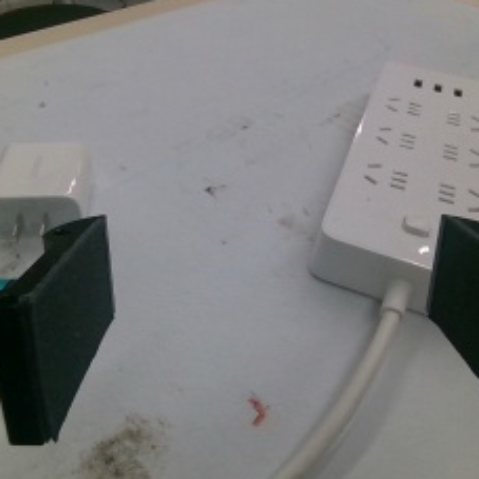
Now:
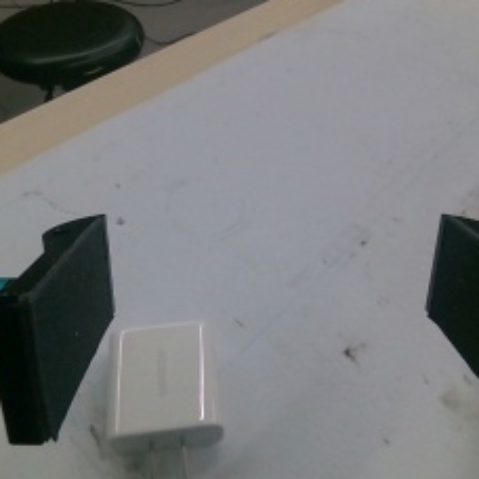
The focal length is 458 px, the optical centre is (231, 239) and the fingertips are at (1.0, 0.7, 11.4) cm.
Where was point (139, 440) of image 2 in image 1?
[10, 211]
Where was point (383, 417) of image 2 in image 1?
[226, 228]
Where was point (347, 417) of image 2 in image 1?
[196, 226]
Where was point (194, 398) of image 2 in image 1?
[59, 182]
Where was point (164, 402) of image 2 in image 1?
[34, 183]
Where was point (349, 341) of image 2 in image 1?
[212, 183]
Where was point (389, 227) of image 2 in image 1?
[270, 120]
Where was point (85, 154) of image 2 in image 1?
[24, 65]
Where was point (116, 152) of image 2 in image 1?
[52, 64]
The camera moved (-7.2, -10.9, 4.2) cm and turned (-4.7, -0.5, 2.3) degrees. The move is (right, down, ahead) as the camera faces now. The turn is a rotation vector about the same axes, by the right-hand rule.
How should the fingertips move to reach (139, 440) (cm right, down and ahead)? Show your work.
Same point in image 1: (10, 211)
Lens distortion: small
Without the rotation = (10, 211) rotated by (4.7, 0.5, -2.3) degrees = (12, 182)
Shift in y = 182 - 440 = -258 px
Pixels from centre = 182 - 239 = -57 px
Depth = (focal length * move down - pixels from centre * move ahead) / shift = (458 * (-10.9) - (-57) * 4.2) / (-258) = (-4992.2 - (-239.4)) / (-258) = -4752.8 / (-258) = 18.4 cm
Right of the camera = (x - centre x) * depth / focal length = (139 - 231) * 18.4 / 458 = -3.7 cm
Down from the camera = (y - centre y) * depth / focal length = (440 - 239) * 18.4 / 458 = 8.1 cm
Offset = (right, down, depth) - fingertips = (-3.7, 8.1, 18.4) - (1.0, 0.7, 11.4) = (-4.7, 7.4, 7.0) cm
Between the fingers? no
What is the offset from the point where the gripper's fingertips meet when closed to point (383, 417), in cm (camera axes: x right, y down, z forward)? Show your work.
Same point in image 1: (226, 228)
Lens distortion: small
Without the rotation = (226, 228) rotated by (4.7, 0.5, -2.3) degrees = (229, 190)
Shift in y = 190 - 417 = -227 px
Pixels from centre = 190 - 239 = -49 px
Depth = (focal length * move down - pixels from centre * move ahead) / shift = (458 * (-10.9) - (-49) * 4.2) / (-227) = (-4992.2 - (-205.8)) / (-227) = -4786.4 / (-227) = 21.1 cm
Right of the camera = (x - centre x) * depth / focal length = (383 - 231) * 21.1 / 458 = 7.0 cm
Down from the camera = (y - centre y) * depth / focal length = (417 - 239) * 21.1 / 458 = 8.2 cm
Offset = (right, down, depth) - fingertips = (7.0, 8.2, 21.1) - (1.0, 0.7, 11.4) = (6.0, 7.5, 9.7) cm
Between the fingers? no
